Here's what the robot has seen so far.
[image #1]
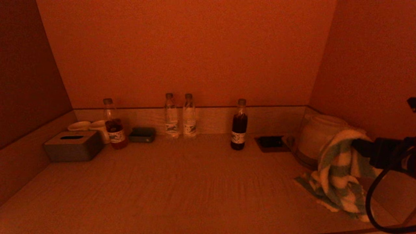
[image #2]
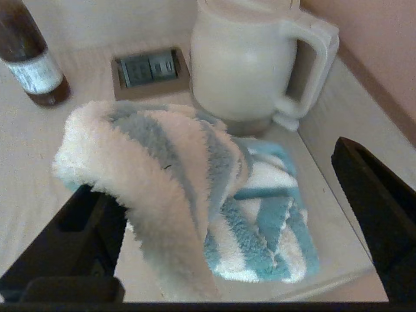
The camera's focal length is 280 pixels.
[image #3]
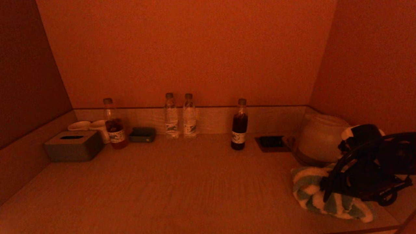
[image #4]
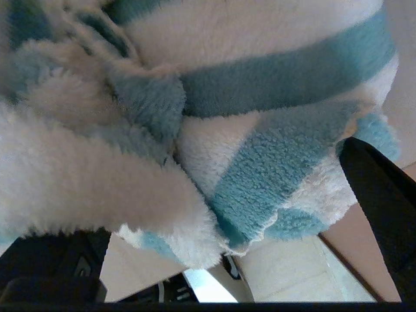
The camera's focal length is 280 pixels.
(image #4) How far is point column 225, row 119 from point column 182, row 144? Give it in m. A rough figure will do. Around 0.02 meters.
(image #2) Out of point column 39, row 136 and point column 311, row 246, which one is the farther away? It's point column 39, row 136.
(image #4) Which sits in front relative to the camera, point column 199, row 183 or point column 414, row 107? Point column 199, row 183 is closer to the camera.
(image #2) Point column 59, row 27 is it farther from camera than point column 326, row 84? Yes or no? Yes
